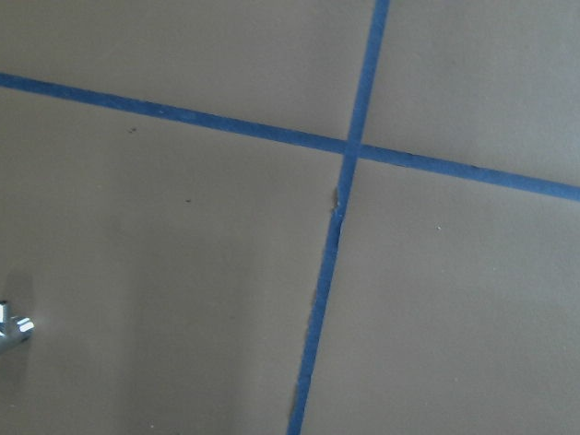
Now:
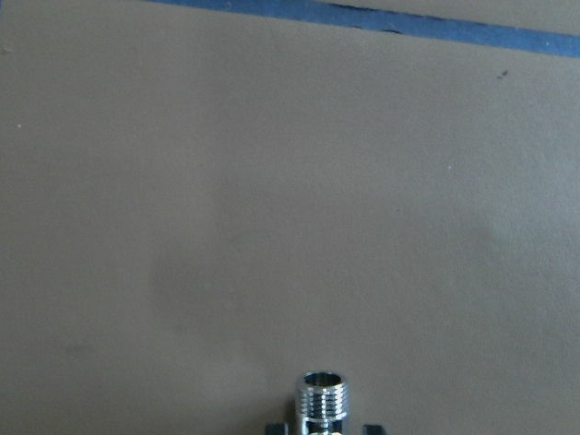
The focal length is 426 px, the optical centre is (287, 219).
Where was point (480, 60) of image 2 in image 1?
[123, 119]
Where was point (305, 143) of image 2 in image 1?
[17, 164]
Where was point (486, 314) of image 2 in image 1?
[120, 273]
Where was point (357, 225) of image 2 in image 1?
[46, 216]
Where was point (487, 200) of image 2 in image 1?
[123, 205]
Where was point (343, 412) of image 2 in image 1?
[2, 319]
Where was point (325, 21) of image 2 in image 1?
[31, 89]
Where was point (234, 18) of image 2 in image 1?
out of view
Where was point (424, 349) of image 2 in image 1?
[83, 291]
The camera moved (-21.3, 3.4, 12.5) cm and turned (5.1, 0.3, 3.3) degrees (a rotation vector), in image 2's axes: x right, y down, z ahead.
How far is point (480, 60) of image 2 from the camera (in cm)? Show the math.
Match in image 1: (123, 119)
Lens distortion: small
Without the rotation = (123, 119) rotated by (-5.1, -0.3, -3.3) degrees = (119, 168)
Shift in x = 119 - 480 = -361 px
Pixels from centre = 119 - 287 = -168 px
Depth = (focal length * move right - pixels from centre * move ahead) / shift = (426 * (-21.3) - (-168) * 12.5) / (-361) = (-9073.8 - (-2100)) / (-361) = -6973.8 / (-361) = 19.3 cm
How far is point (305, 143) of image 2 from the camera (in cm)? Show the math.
Match in image 1: (17, 164)
Lens distortion: small
Without the rotation = (17, 164) rotated by (-5.1, -0.3, -3.3) degrees = (14, 218)
Shift in x = 14 - 305 = -291 px
Pixels from centre = 14 - 287 = -273 px
Depth = (focal length * move right - pixels from centre * move ahead) / shift = (426 * (-21.3) - (-273) * 12.5) / (-291) = (-9073.8 - (-3412.5)) / (-291) = -5661.3 / (-291) = 19.5 cm
